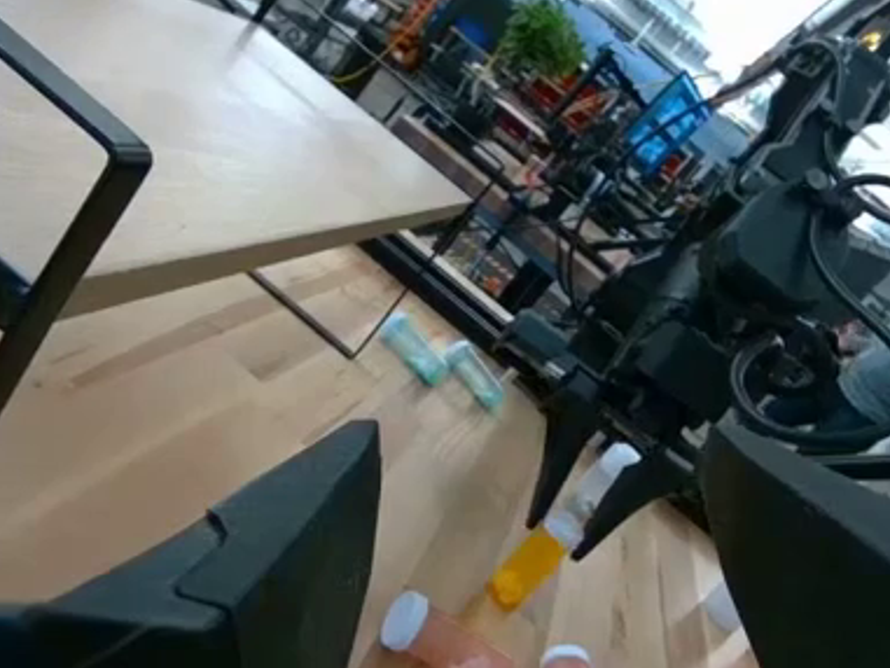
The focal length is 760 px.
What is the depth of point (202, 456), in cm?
36.2
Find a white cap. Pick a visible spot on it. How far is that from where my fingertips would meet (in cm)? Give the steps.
Where the fingertips would meet: pixel (558, 461), depth ≈ 11.0 cm
White cap: pixel (407, 613), depth ≈ 34.3 cm
Ahead = object depth - fingertip depth = 34.3 - 11.0 = 23.3 cm
Right of the fingertips ≈ -4.7 cm
Down from the fingertips ≈ 11.0 cm
Distance = √(ahead² + right² + down²) = √(23.3² + (-4.7)² + 11.0²) = 26.2 cm
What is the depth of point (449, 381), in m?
0.64
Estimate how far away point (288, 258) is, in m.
0.25
